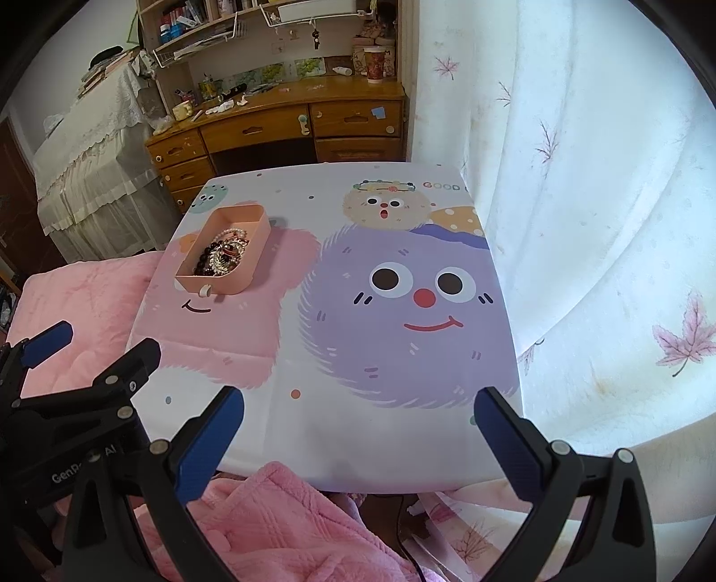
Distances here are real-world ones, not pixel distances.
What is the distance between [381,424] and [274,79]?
1620 mm

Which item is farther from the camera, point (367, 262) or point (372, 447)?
point (367, 262)

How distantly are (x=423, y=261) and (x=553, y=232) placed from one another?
0.737 feet

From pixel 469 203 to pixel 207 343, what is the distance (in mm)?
553

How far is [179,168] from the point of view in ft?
3.200

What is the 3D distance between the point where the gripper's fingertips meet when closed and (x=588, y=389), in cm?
22.1

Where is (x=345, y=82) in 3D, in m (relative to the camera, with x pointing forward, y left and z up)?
(0.879, 0.059, 0.969)

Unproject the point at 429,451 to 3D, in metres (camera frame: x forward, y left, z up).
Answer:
(0.291, -0.084, -0.172)

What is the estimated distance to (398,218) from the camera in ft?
1.597

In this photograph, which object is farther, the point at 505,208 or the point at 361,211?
the point at 361,211

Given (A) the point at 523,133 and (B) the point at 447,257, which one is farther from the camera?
(B) the point at 447,257

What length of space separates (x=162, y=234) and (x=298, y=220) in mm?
1259

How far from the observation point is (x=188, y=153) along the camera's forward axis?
92.0 cm

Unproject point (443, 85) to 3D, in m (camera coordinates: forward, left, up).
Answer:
(0.455, -0.194, 0.515)

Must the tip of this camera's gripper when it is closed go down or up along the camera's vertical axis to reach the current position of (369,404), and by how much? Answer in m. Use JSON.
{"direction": "down", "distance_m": 0.082}

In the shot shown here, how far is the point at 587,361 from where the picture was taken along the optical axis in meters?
0.187

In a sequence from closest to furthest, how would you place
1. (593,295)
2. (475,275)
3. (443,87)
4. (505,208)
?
(593,295) → (505,208) → (475,275) → (443,87)

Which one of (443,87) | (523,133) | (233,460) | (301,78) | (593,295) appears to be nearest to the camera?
(593,295)

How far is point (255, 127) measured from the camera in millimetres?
855

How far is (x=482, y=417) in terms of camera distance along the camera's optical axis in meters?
0.098

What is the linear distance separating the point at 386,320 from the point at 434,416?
14.7 centimetres

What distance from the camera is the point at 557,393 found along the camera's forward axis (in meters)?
0.229

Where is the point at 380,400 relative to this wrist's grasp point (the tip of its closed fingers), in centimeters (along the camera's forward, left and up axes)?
(19.8, -2.5, -7.8)

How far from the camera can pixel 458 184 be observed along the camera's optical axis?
544mm

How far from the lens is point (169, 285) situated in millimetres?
441

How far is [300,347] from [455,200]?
1.378 ft

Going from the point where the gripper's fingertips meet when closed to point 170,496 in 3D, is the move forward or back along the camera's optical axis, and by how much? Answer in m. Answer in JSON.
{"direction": "back", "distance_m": 0.085}
